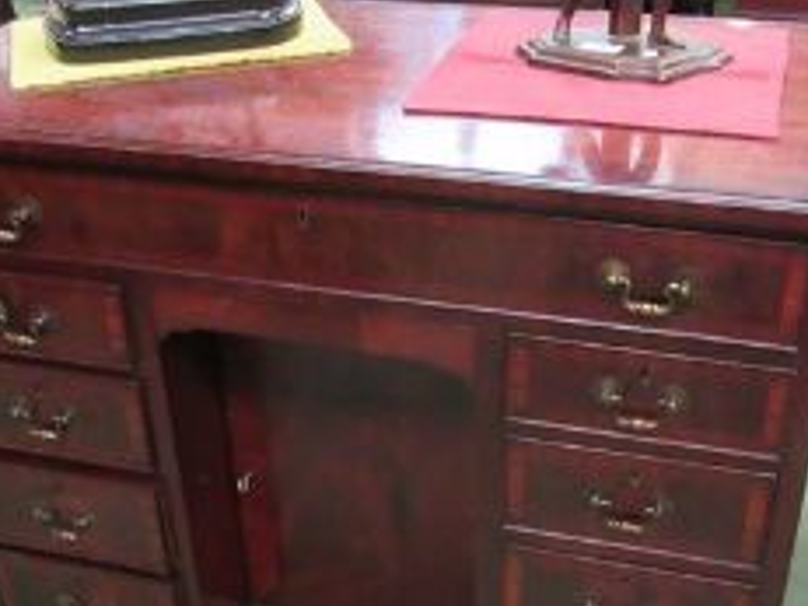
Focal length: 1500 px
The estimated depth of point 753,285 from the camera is 4.8 ft.
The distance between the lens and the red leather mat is 5.2 ft.
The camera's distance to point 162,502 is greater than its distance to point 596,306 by 1.1 ft.
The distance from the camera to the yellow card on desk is 5.6 ft.
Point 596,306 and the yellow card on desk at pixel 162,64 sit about 1.9 ft from each other.
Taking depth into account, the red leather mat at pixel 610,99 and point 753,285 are 0.9 ft apart.
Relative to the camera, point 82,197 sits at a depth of 5.3 ft.
